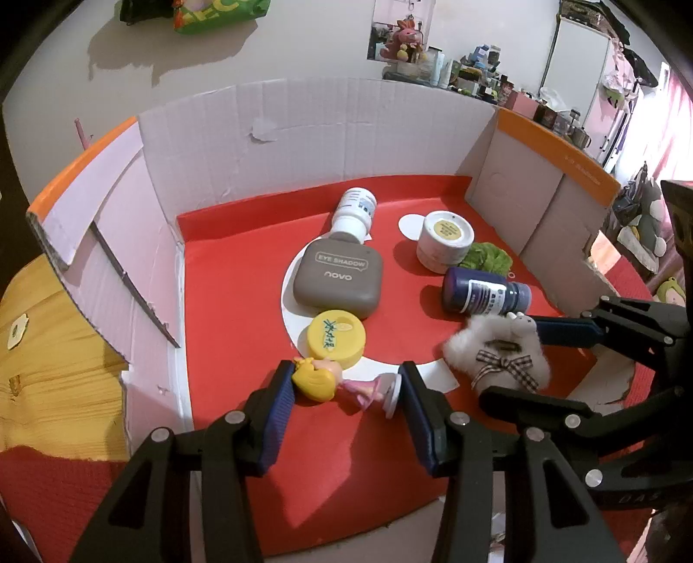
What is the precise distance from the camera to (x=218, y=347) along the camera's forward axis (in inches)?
5.16

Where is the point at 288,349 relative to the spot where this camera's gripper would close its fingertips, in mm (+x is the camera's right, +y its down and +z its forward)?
(-31, -9, 5)

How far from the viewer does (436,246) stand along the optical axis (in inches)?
6.29

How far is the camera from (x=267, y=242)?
179 mm

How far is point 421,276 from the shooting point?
0.575 ft

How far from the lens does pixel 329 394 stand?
0.353 feet

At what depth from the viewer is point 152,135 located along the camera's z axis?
0.10 meters

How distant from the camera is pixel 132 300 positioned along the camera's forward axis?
0.09 m

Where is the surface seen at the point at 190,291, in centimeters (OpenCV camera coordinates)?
(-10.1, -0.6, 15.0)

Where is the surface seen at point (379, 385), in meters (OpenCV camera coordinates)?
(0.014, 0.036, 0.107)

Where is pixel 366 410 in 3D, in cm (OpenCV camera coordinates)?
(0.9, 5.2, 11.8)

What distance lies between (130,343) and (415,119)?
0.732 ft

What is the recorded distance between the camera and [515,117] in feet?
0.49

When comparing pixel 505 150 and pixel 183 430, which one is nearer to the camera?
pixel 183 430

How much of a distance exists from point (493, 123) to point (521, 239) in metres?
0.11

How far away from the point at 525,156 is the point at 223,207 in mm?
240

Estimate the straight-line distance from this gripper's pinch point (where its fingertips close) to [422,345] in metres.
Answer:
0.04

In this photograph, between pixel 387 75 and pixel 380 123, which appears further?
pixel 387 75

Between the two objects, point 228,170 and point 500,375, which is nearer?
point 500,375

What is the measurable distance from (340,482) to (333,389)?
43 mm

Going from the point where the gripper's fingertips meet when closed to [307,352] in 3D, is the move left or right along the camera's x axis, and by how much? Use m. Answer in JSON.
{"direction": "left", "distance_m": 0.020}

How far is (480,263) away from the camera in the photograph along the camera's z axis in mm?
158

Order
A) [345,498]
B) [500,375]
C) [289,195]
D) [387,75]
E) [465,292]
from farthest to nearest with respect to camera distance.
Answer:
[387,75]
[289,195]
[465,292]
[500,375]
[345,498]

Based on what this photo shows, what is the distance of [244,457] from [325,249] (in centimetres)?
11.9

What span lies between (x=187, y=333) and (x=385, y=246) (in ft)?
0.48

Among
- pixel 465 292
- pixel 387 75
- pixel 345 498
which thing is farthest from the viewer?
pixel 387 75

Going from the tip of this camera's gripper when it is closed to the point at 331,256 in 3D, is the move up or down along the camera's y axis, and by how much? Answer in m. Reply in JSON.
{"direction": "up", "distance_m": 0.060}
